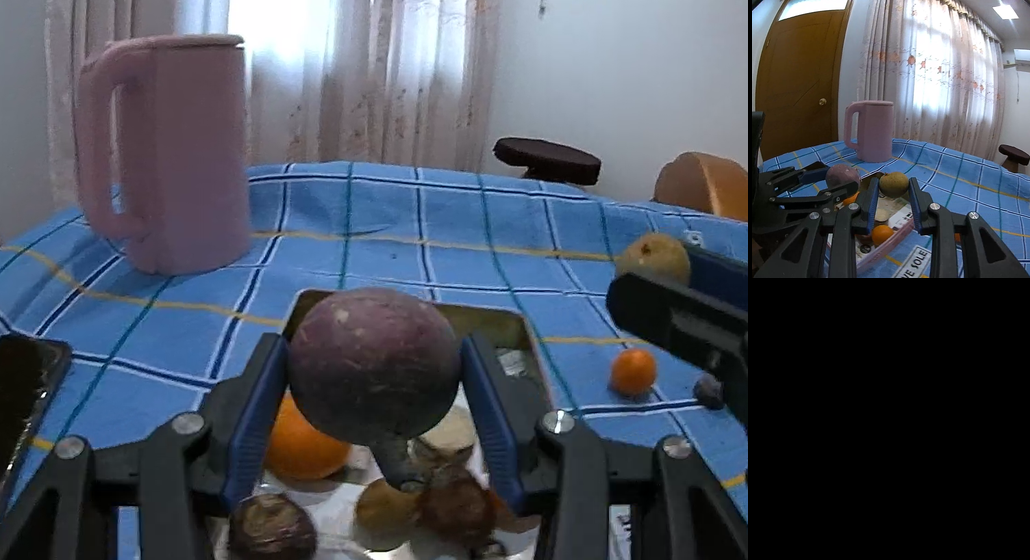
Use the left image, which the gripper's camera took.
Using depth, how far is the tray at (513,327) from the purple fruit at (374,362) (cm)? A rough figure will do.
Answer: Roughly 18cm.
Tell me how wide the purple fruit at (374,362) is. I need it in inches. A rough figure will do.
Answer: Roughly 2in.
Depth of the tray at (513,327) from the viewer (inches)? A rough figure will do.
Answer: Roughly 10in.
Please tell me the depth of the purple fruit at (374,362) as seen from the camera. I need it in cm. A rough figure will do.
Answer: Roughly 10cm.
